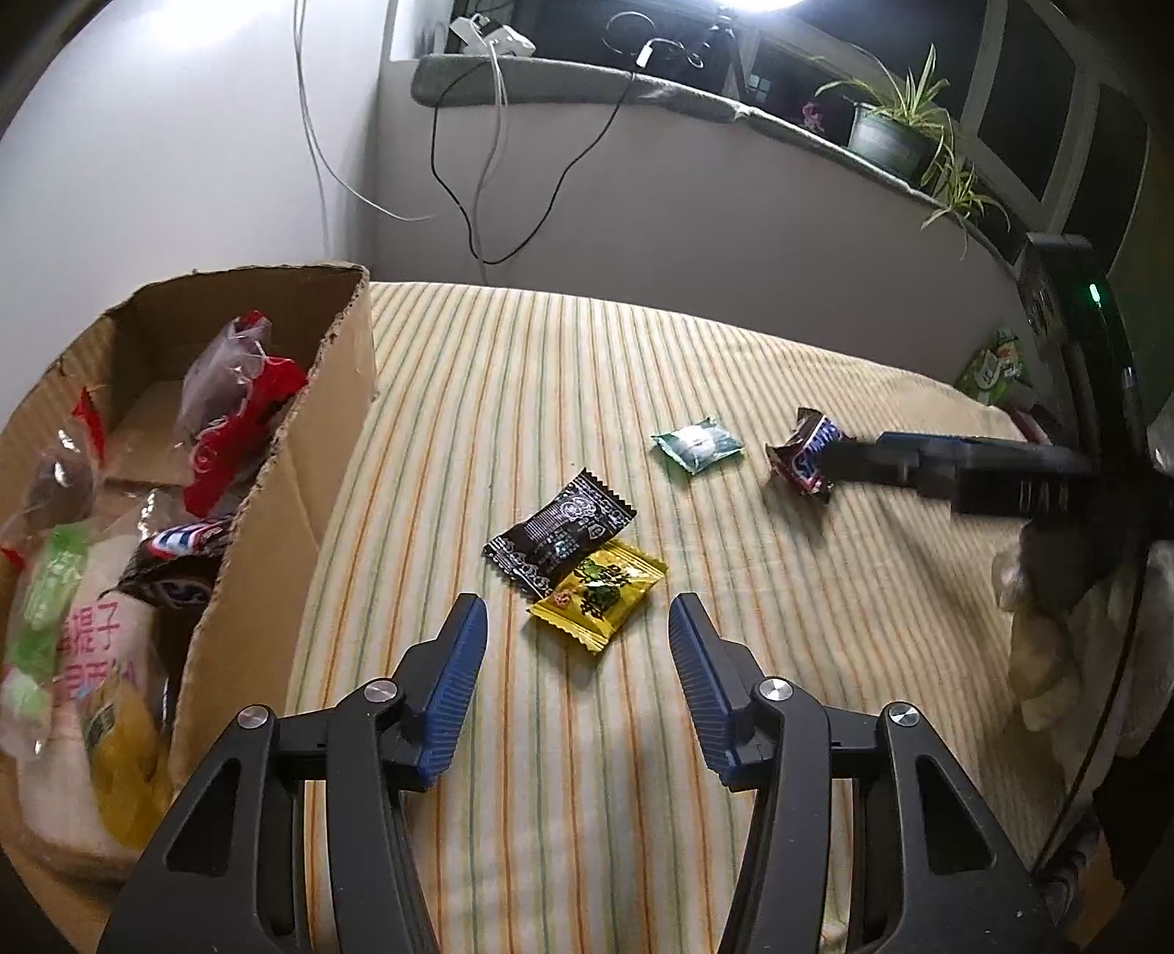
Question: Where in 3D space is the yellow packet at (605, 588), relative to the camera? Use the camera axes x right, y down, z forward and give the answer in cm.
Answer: [0.9, 3.3, 14.7]

